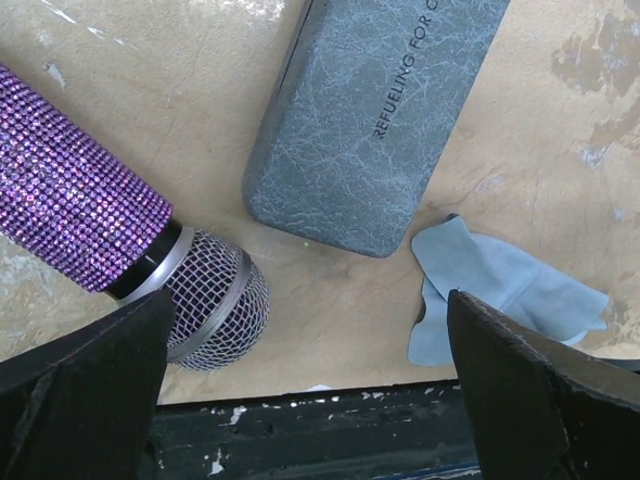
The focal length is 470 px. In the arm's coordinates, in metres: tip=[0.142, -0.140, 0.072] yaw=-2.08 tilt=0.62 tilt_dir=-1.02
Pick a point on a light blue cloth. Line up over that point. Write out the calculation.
Light blue cloth: pixel (472, 263)
Where the gripper would land: (266, 235)
Offset right in the image ≈ 0.100 m
Offset up in the image ≈ -0.022 m
Image right, in the arm's axes = (cos(yaw), sin(yaw)) = (cos(-2.08), sin(-2.08)) = (-0.487, -0.873)
Image up, in the arm's axes = (-sin(yaw), cos(yaw)) = (0.873, -0.487)
Move = offset right · image right + offset up · image up = 0.100 · (-0.487, -0.873) + (-0.022) · (0.873, -0.487) = (-0.068, -0.077) m
Target = tip + move = (0.142, -0.140) + (-0.068, -0.077) = (0.074, -0.217) m
Length of the move = √((-0.068)² + (-0.077)²) = 0.103 m
Lined up already (within 0.02 m)? 0.103 ≥ 0.02, so no
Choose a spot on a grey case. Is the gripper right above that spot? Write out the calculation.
Grey case: pixel (402, 15)
Where the gripper would land: (266, 235)
Offset right in the image ≈ 0.043 m
Offset up in the image ≈ 0.088 m
Image right, in the arm's axes = (cos(yaw), sin(yaw)) = (cos(-2.08), sin(-2.08)) = (-0.487, -0.873)
Image up, in the arm's axes = (-sin(yaw), cos(yaw)) = (0.873, -0.487)
Move = offset right · image right + offset up · image up = 0.043 · (-0.487, -0.873) + 0.088 · (0.873, -0.487) = (0.056, -0.080) m
Target = tip + move = (0.142, -0.140) + (0.056, -0.080) = (0.198, -0.220) m
Length of the move = √(0.056² + (-0.080)²) = 0.098 m
Lined up (within 0.02 m)? 0.098 ≥ 0.02, so no
